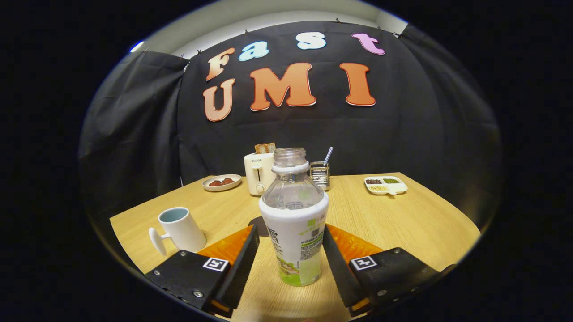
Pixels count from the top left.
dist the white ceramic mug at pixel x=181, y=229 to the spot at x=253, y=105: 658 millimetres
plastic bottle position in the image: x=293, y=219
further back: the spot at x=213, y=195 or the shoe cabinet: not found
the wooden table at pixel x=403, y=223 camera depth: 222 millimetres
